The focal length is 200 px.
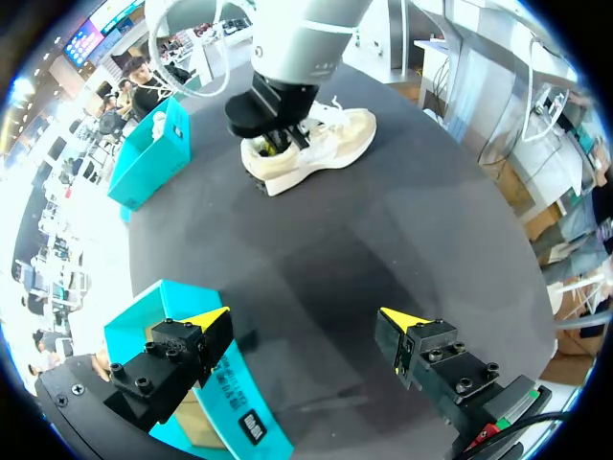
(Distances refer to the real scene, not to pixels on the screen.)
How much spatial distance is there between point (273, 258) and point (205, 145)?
0.443 meters

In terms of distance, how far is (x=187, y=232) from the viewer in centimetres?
43.0

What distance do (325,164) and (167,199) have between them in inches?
18.18

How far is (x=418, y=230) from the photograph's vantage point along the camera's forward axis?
318mm

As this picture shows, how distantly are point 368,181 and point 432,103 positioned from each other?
1.170m

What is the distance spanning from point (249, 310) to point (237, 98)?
339mm

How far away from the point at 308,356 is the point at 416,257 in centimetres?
24.2

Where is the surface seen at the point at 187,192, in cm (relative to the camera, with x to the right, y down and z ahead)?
(-32.0, -11.5, 47.8)

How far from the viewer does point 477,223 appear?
290 mm

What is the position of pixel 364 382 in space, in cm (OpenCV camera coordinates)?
(9.6, 24.0, 25.4)

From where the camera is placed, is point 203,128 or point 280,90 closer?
point 280,90

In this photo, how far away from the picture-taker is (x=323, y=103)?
0.479 m

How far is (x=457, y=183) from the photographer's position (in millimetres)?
325

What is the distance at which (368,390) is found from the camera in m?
0.248

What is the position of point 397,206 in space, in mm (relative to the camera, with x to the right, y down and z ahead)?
(168, -51, 341)

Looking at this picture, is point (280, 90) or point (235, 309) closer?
point (280, 90)

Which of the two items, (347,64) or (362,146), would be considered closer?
(362,146)

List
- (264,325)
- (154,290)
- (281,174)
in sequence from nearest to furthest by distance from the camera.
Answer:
1. (154,290)
2. (264,325)
3. (281,174)

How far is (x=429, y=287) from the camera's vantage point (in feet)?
0.928

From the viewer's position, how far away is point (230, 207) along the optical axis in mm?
421

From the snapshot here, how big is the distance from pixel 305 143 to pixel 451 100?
0.767 metres

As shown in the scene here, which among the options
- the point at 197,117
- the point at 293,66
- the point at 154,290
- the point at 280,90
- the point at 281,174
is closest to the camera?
the point at 293,66

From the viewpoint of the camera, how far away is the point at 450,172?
0.335m
